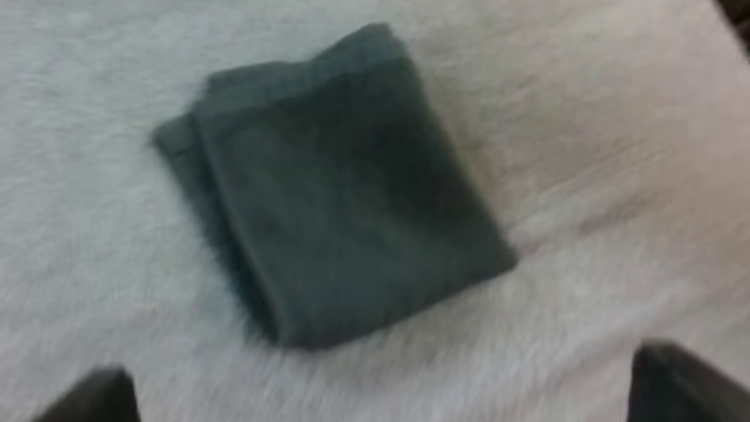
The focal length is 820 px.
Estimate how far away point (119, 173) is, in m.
0.39
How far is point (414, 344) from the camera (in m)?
0.42
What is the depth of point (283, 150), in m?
0.42
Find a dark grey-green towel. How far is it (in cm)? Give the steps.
Location: (345, 219)
Edge pixels: (264, 64), (399, 320)
Apparent size = √((399 − 264)² + (320 − 64)²) = 289 px
True size ≈ 15.4 cm
Depth = focal length × true size ÷ apparent size = 820 × 15.4 ÷ 289 = 43.7 cm
